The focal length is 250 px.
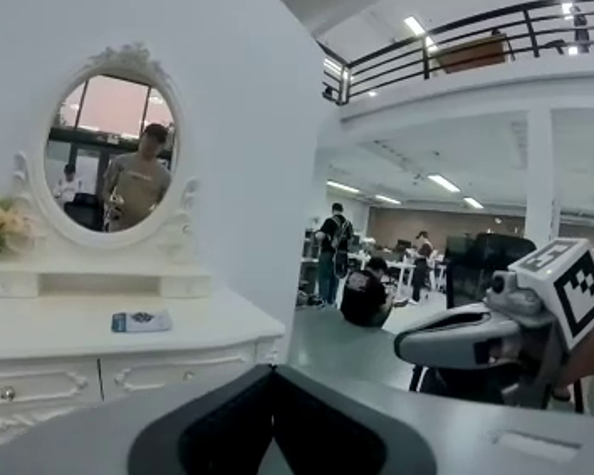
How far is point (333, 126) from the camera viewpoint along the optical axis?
148.35 inches

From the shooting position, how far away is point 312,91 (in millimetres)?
1275

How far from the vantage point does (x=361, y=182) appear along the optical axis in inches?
179.88

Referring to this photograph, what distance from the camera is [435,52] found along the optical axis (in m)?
2.618

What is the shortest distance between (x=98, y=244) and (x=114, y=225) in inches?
3.53

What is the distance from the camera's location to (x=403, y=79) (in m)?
2.880

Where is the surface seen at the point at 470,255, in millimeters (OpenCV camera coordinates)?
(892, 91, 1179)

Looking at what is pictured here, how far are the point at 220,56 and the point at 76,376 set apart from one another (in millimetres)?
1199

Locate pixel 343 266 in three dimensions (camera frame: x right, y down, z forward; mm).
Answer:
(666, 408, 3610)

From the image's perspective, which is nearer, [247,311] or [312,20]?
[247,311]

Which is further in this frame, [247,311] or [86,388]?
[247,311]

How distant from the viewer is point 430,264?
15.169ft

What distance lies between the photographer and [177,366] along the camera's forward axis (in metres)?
0.528

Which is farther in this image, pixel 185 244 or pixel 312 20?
pixel 312 20

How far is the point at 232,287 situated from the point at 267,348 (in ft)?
1.442

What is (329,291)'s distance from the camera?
363.8 centimetres

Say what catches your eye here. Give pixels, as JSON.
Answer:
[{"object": "oval mirror", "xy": [113, 155]}]

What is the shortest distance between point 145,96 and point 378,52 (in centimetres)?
362.6
